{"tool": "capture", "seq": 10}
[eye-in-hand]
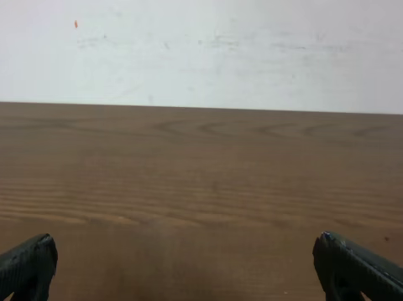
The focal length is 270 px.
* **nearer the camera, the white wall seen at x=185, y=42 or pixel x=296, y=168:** pixel x=296, y=168
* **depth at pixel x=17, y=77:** 22 inches
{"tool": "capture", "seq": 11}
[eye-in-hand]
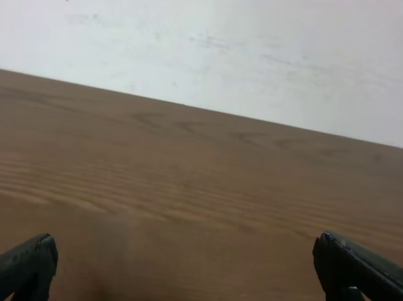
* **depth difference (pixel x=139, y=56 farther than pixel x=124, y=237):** 10 inches
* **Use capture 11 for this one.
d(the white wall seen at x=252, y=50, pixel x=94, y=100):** 13 inches
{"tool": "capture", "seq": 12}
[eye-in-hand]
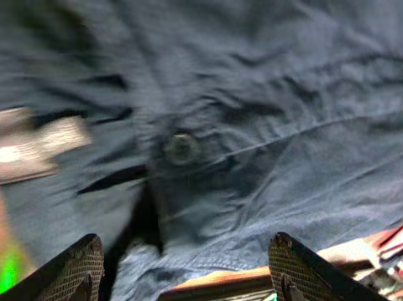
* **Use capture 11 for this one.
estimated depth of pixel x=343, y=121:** 26 inches
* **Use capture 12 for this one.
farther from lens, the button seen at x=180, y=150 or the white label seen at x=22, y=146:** the button
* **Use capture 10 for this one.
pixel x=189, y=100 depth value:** 24 inches
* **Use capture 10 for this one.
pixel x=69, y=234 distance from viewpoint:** 12 inches
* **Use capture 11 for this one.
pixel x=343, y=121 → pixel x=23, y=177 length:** 26 inches
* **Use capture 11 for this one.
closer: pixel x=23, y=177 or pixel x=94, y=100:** pixel x=23, y=177
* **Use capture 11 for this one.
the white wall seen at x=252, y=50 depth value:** 22 inches
